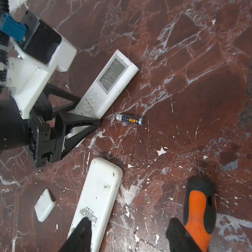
the screwdriver at (199, 206) fingertip range ... 94mm
